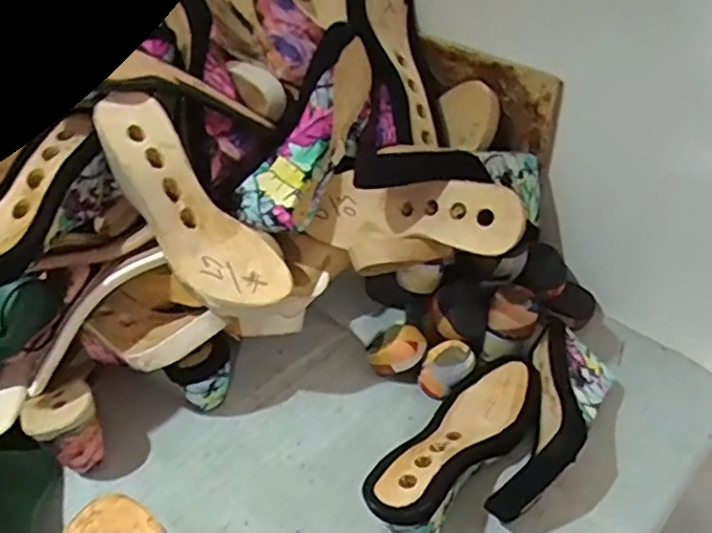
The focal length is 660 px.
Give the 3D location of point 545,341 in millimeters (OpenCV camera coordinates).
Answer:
(196, 78, 679)

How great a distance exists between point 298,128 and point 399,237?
0.152m

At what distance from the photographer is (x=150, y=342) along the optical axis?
62.9 centimetres

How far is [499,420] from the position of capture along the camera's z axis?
62.1 centimetres

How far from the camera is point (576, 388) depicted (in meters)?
0.608

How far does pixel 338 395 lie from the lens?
68.6 cm

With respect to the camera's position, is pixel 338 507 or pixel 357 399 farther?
pixel 357 399

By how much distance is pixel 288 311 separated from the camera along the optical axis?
58.4 centimetres

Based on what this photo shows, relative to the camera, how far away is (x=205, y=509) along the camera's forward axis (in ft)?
1.957

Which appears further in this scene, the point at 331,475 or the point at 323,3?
the point at 323,3

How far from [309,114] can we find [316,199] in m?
0.083

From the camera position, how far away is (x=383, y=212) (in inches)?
25.86

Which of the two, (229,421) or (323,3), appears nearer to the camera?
(229,421)

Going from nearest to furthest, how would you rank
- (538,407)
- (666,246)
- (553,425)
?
(553,425)
(538,407)
(666,246)

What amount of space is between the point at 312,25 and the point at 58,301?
393 mm

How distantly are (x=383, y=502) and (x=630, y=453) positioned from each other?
0.867 feet

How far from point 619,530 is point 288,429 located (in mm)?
317

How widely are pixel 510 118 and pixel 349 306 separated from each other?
28.3 cm

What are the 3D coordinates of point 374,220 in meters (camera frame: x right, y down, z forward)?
(0.019, -0.046, 0.663)

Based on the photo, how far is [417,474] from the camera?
1.767ft

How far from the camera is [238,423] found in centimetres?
66.9

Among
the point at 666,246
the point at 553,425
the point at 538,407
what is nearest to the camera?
the point at 553,425

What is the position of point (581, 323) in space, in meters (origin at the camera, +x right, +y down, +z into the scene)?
(0.252, 0.064, 0.734)
